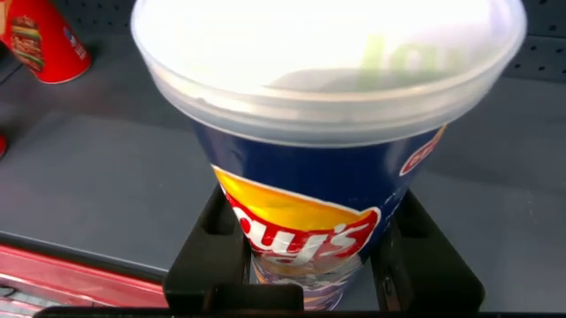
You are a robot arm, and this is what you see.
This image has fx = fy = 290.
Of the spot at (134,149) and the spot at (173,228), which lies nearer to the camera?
the spot at (173,228)
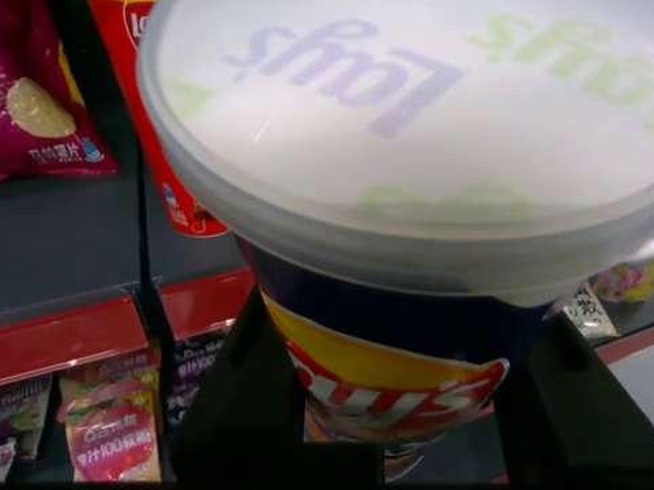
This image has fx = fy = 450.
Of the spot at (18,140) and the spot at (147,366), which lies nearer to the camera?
the spot at (18,140)
